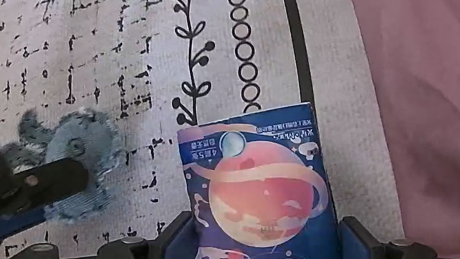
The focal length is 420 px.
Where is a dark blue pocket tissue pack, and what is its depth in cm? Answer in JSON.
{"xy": [268, 201], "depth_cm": 12.9}
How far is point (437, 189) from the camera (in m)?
0.161
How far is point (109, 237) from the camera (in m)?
0.207
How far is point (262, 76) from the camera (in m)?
0.211
